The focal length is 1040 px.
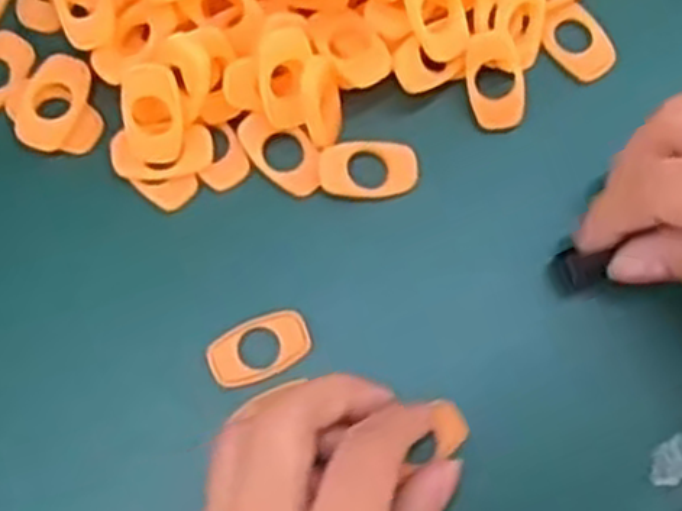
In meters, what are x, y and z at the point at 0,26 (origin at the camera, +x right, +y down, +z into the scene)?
(-0.118, -0.079, 0.365)

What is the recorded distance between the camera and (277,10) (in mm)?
346

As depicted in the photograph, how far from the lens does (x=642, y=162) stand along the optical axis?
31.3cm

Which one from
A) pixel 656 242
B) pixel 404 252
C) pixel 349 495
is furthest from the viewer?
pixel 404 252

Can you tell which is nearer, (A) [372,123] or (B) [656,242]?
(B) [656,242]

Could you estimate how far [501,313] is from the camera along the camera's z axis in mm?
347

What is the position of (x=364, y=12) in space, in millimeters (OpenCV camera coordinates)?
(8, -80, 343)

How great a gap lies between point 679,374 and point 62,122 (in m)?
0.22

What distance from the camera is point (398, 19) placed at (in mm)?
338

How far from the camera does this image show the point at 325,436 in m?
0.30

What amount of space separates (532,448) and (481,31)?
138 mm

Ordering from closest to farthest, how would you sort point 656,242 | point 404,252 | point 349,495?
point 349,495 < point 656,242 < point 404,252

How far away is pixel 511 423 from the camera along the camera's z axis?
34.0cm

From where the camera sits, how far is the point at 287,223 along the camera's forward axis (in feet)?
1.15

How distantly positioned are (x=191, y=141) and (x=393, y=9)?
0.08m

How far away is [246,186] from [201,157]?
0.058 feet

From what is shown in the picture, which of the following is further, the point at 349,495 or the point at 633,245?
the point at 633,245

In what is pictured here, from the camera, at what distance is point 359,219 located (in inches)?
13.80

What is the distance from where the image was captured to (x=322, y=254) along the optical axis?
351mm

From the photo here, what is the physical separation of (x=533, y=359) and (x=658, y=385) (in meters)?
0.04

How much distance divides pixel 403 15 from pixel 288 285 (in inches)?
3.82

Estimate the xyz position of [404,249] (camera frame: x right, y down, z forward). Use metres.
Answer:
(0.021, -0.002, 0.350)
